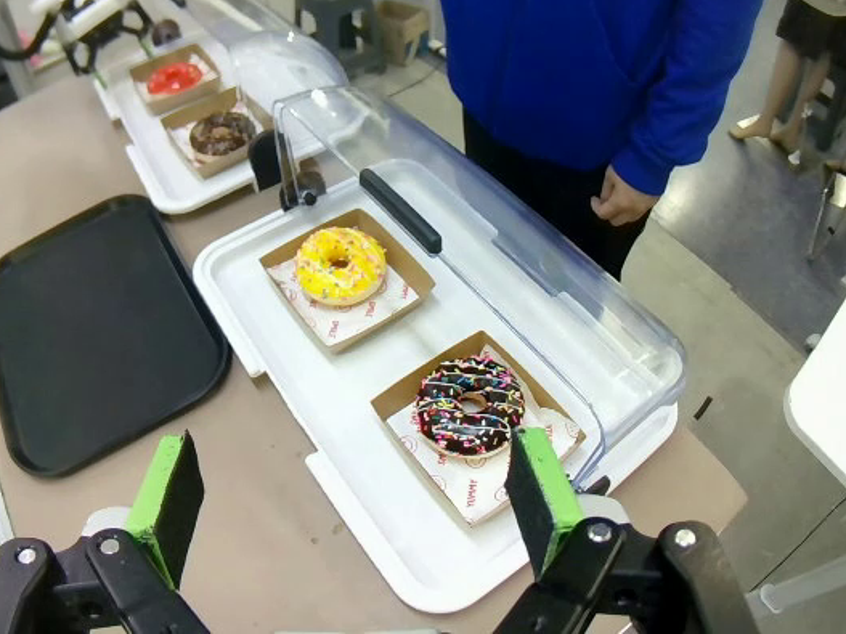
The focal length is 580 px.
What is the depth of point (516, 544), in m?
0.409
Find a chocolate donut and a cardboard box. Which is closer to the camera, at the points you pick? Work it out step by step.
Chocolate donut: at (480, 381), depth ≈ 48.9 cm
Cardboard box: at (402, 264), depth ≈ 60.5 cm
Comparison: 48.9 < 60.5
Closer: chocolate donut
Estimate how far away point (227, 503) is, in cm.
46.1
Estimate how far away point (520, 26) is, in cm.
61.7
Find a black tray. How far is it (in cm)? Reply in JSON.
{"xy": [106, 344], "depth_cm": 57.5}
